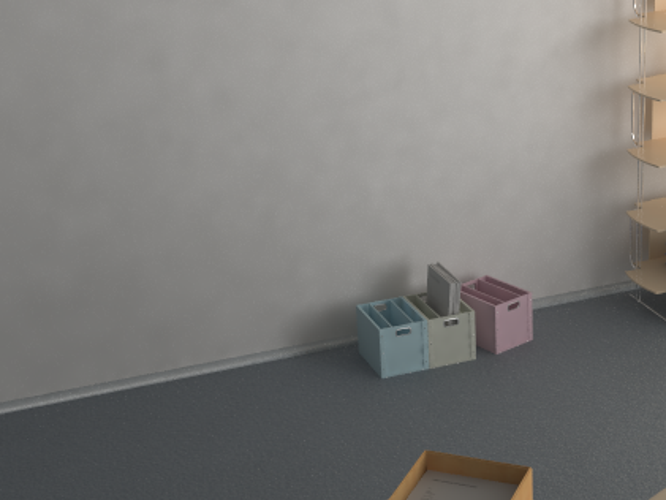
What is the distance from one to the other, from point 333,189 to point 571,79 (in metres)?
1.01

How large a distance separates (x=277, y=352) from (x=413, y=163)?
87 cm

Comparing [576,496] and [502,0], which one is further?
[502,0]

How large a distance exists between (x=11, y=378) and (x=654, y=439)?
7.30 ft

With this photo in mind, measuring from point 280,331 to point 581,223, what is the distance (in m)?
1.27

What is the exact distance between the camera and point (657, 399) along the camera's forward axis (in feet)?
15.8

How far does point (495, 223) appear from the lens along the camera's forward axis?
5.41m

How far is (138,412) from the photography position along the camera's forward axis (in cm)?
494

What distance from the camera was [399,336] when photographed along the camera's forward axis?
5.04m

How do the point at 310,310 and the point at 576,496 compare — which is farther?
the point at 310,310

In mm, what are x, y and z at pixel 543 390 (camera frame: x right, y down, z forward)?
(731, 487, 4918)

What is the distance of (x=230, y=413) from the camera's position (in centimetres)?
488

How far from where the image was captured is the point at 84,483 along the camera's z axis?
177 inches

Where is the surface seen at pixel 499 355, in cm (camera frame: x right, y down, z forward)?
(61, 39, 520)

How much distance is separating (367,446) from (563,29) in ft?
5.76

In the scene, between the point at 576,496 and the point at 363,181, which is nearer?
the point at 576,496

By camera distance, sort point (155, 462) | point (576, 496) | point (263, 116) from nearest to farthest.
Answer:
point (576, 496) → point (155, 462) → point (263, 116)

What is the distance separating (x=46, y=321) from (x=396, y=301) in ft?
4.24

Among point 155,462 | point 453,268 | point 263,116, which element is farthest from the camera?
point 453,268

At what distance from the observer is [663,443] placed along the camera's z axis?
14.8 feet

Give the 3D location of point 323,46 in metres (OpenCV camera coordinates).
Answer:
(-0.03, -0.72, 4.95)

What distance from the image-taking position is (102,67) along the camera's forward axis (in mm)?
4720

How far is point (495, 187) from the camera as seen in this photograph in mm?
5361
